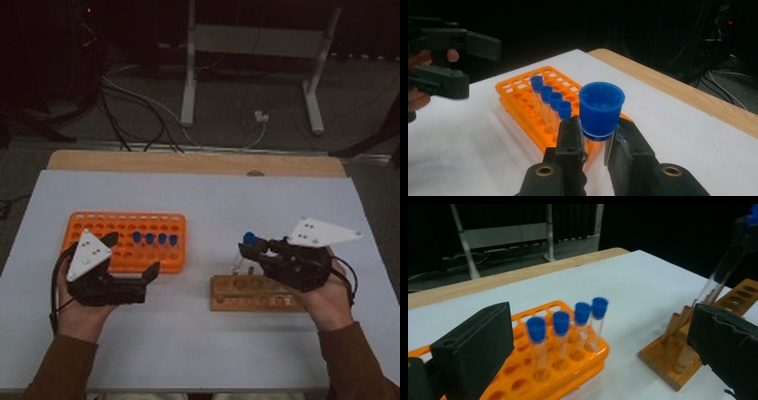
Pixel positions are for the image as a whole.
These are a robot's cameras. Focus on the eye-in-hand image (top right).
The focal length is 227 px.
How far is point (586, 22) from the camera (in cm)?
146.6
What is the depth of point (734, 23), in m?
1.719
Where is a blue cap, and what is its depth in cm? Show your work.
Pixel: (603, 110)
Edge pixels: (579, 111), (620, 111)
Size in pixels = 620 − 579 = 41 px
Real size ≈ 1.3 cm
Distance from the camera = focal length × real size ÷ size in pixels = 227 × 1.3 ÷ 41 = 7.2 cm
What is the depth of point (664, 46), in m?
1.509
